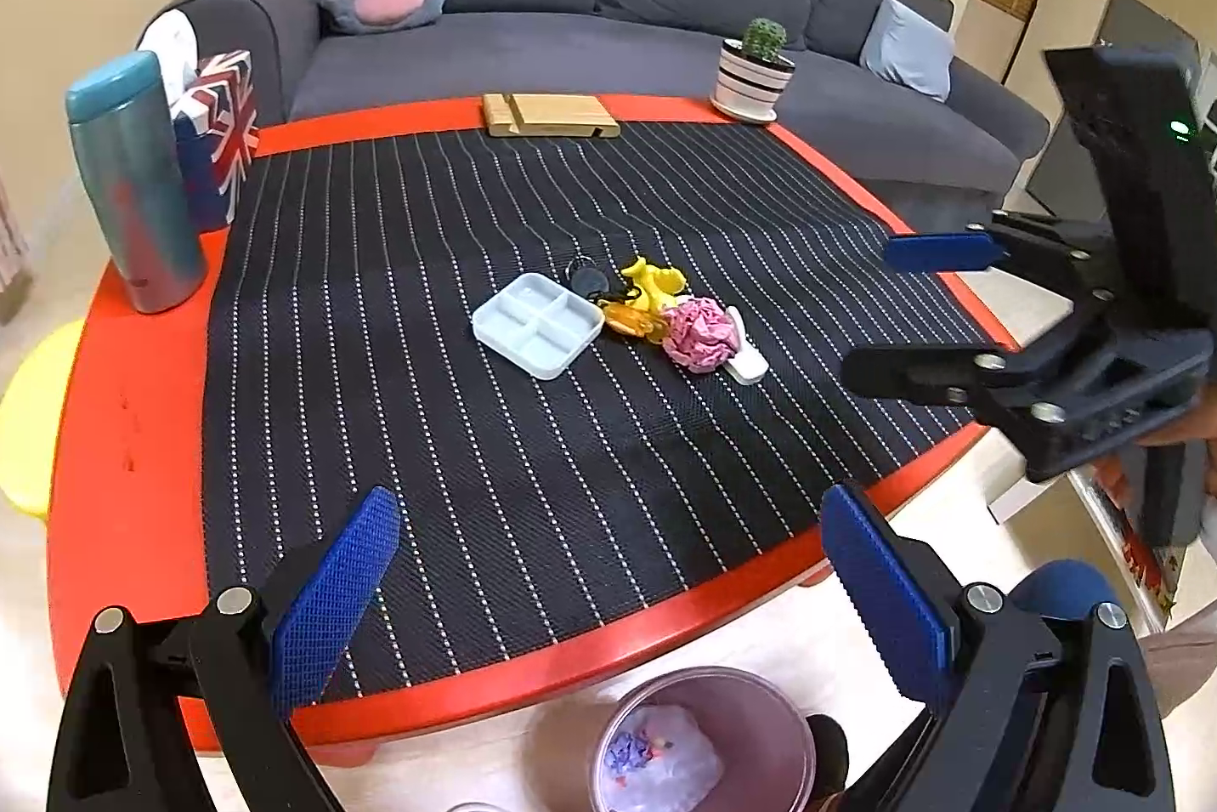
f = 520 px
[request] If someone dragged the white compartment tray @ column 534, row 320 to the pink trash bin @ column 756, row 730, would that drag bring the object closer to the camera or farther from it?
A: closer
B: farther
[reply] B
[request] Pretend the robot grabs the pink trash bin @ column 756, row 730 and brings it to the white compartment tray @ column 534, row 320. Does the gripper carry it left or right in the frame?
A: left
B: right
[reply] A
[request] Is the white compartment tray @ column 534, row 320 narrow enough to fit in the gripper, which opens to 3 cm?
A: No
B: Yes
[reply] A
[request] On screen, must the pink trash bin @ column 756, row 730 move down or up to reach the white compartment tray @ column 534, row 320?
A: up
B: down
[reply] A
